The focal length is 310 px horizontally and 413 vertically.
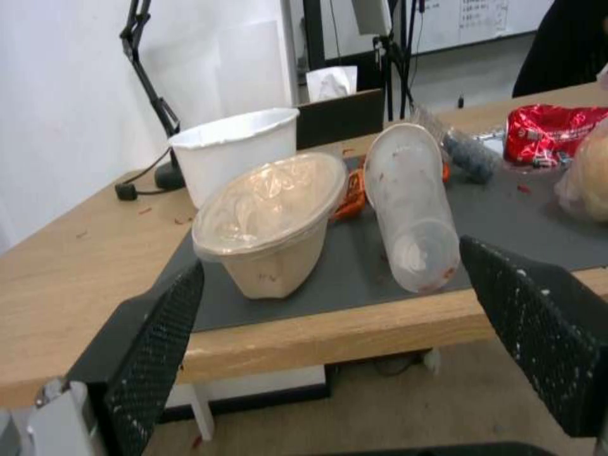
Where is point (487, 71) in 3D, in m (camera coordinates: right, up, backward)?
(1.578, 1.025, -2.610)

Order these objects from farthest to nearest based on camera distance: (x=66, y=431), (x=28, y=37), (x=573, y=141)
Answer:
(x=28, y=37) → (x=573, y=141) → (x=66, y=431)

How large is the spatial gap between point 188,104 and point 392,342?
2.495 ft

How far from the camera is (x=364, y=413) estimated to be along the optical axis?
110.2 cm

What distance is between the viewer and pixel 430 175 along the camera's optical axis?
0.286m

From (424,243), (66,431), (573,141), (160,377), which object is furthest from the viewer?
(573,141)

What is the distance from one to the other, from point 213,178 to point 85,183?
0.653 meters

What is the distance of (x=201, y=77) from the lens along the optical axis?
2.624 ft

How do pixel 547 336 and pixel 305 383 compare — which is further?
pixel 305 383

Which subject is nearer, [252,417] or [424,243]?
[424,243]

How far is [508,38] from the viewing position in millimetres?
2381

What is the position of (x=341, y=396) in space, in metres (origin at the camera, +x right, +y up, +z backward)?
(0.146, -0.471, -1.174)

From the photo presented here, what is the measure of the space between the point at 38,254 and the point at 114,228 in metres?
0.113

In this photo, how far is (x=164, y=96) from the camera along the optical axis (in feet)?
2.669

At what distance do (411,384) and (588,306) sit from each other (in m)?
1.218

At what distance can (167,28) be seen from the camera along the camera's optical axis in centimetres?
76.6

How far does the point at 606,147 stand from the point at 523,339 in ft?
1.011

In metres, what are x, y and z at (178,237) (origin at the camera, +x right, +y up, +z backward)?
(-0.183, -0.007, -0.454)

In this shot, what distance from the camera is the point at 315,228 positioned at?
0.829ft

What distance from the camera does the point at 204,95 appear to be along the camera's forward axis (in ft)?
2.665

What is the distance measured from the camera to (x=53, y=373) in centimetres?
27.0

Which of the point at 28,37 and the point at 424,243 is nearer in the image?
the point at 424,243

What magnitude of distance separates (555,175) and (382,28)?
1.034 meters
